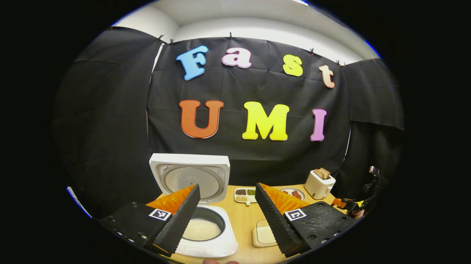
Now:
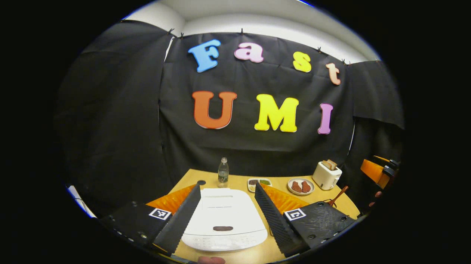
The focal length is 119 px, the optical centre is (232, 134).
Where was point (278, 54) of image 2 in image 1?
[267, 58]
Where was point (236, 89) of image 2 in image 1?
[223, 97]
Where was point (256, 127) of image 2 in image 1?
[244, 136]
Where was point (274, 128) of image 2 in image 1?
[264, 137]
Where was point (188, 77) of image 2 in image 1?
[175, 85]
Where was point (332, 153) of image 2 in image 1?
[326, 160]
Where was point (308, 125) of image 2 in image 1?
[300, 132]
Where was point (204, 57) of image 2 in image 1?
[191, 64]
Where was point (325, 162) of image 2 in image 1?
[317, 171]
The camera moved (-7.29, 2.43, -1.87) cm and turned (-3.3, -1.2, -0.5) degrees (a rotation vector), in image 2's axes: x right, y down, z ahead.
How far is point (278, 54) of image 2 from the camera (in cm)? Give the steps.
Match in image 1: (267, 58)
Lens distortion: too large to triangulate
Depth by eye ~ 69.1 cm
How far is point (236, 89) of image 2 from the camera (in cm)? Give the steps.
Match in image 1: (223, 97)
Lens distortion: too large to triangulate
Depth by eye ~ 78.3 cm
